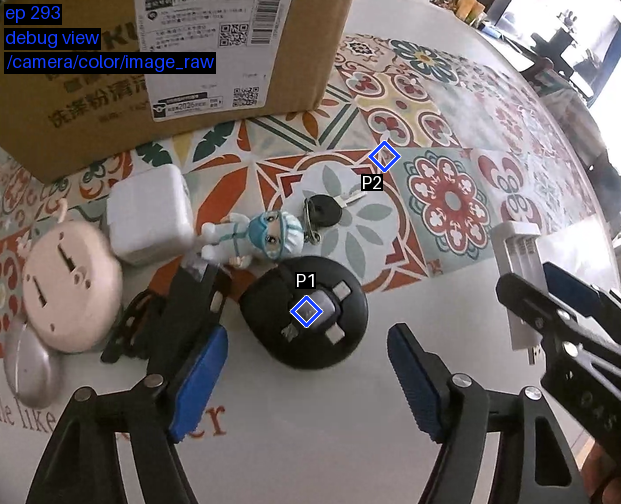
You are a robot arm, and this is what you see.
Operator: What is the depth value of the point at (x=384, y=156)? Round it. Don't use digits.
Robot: eighteen centimetres
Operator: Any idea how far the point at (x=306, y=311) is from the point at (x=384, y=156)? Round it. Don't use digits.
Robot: thirteen centimetres
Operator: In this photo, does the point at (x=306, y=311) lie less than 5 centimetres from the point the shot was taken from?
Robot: no
